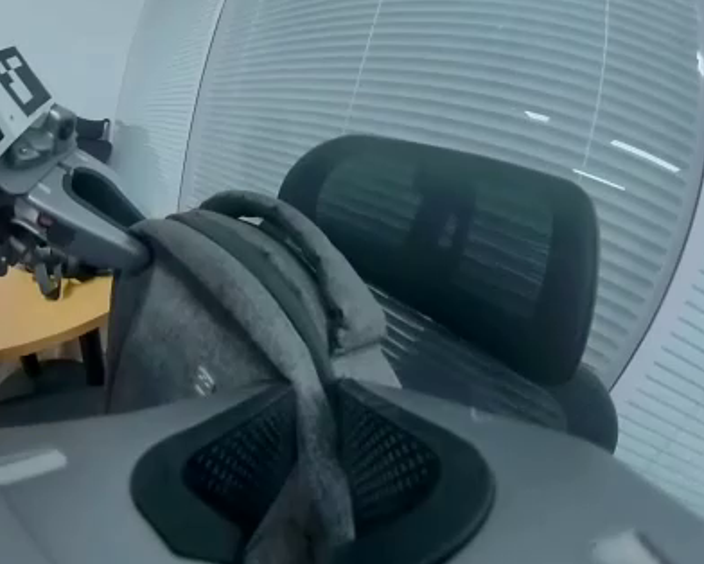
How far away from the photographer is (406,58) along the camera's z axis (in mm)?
354

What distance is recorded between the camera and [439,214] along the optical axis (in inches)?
10.29

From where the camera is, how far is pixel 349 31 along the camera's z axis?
385mm

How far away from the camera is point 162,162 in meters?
0.769

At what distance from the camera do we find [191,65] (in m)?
0.614

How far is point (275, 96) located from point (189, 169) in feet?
1.269

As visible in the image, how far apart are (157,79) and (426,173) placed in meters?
1.204

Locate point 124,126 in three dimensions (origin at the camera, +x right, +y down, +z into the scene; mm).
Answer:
(-1168, -787, 974)

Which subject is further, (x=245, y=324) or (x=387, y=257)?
(x=387, y=257)

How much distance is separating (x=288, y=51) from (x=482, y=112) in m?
0.434

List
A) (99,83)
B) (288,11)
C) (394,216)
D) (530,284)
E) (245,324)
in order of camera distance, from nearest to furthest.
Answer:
(245,324) → (530,284) → (394,216) → (288,11) → (99,83)

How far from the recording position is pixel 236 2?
0.490 m

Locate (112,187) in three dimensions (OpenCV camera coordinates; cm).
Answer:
(-19.7, -7.4, 16.4)

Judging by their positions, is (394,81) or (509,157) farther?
(394,81)

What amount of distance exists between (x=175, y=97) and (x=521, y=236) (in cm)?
106.0

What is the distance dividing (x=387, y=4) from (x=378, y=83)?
0.533 feet

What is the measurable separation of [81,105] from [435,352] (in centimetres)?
206.4

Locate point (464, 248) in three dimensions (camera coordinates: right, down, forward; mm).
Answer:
(106, -30, 249)

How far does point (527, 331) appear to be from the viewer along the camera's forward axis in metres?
0.212

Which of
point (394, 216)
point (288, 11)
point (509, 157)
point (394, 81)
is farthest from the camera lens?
point (288, 11)

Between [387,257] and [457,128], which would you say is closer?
[387,257]

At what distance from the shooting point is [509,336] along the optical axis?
0.738ft

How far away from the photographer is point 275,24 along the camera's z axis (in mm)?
452
